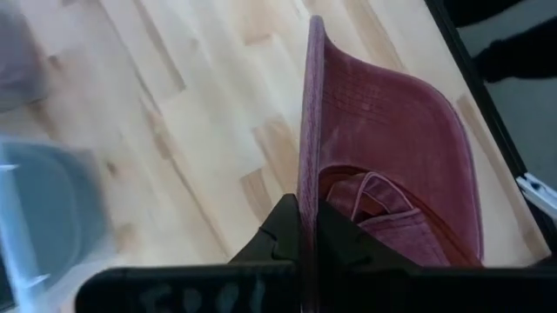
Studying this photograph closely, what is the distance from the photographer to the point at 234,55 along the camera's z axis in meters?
0.35

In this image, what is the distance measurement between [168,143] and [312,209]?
11.60 inches

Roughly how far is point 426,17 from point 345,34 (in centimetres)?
10.9

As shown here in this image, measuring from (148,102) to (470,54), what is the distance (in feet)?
1.35

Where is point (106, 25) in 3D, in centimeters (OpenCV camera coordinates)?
(-21.2, -16.3, 33.9)

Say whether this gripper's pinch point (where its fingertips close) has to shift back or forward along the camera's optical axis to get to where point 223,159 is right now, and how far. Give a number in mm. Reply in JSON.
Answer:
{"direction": "forward", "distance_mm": 237}

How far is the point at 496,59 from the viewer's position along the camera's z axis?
0.36m

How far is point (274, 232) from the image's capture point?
7.4 centimetres

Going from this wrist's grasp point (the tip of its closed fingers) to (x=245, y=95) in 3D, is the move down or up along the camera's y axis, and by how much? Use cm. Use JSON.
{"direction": "up", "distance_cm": 9.8}

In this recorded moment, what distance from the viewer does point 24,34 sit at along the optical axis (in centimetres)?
33.2

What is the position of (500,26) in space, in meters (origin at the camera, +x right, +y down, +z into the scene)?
(0.286, -0.173, 0.362)

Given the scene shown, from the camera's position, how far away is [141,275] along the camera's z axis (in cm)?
3.6

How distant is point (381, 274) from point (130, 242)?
0.36 metres

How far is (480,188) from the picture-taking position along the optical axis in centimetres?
36.3

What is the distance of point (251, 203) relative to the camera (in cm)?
34.9

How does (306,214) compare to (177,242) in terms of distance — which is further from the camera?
(177,242)

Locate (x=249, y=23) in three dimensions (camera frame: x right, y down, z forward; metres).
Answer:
(-0.039, -0.168, 0.348)

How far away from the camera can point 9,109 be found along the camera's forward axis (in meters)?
0.33

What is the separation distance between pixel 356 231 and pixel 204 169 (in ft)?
0.96

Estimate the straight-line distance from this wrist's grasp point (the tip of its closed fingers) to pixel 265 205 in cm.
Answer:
24.5

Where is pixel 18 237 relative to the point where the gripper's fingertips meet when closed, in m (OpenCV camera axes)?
(-0.194, 0.036, 0.086)

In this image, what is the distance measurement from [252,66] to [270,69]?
2.2 centimetres

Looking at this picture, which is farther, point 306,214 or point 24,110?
point 24,110

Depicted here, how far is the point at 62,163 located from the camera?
12.32 inches
